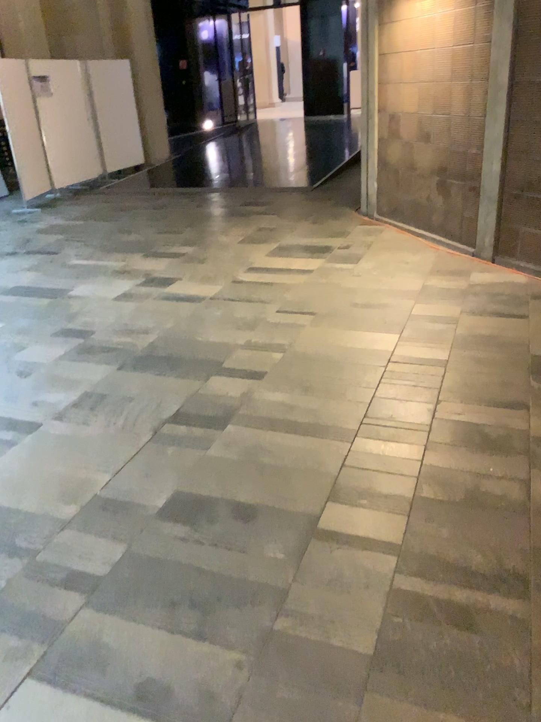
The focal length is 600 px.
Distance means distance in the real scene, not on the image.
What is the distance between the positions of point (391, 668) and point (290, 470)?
95cm

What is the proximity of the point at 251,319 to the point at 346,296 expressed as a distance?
2.47 ft

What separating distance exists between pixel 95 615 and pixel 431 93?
465 centimetres

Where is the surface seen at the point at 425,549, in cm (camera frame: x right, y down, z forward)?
(52, 66, 200)

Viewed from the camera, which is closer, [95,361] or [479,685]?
[479,685]

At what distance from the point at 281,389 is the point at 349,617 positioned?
146 cm

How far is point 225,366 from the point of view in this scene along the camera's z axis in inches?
133

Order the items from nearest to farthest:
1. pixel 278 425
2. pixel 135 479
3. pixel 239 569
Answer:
pixel 239 569, pixel 135 479, pixel 278 425

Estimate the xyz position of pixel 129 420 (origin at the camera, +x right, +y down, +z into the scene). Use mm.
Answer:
(-684, 329, 2926)

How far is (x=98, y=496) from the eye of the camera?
2.39 metres

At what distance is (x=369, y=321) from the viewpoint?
3.83 meters

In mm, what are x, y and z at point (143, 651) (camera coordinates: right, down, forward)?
(-361, 857, 1716)

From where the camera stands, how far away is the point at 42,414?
305cm

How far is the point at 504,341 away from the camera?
3.41 meters

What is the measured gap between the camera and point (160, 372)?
337cm

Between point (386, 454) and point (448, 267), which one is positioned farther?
point (448, 267)

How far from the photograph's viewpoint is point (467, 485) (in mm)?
2287

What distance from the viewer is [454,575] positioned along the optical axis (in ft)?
6.21

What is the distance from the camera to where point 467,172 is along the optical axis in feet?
15.6

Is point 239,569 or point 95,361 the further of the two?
point 95,361

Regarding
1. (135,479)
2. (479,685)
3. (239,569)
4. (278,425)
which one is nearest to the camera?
(479,685)

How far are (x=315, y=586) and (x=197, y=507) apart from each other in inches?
23.5

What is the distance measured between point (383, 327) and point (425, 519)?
1.77 meters
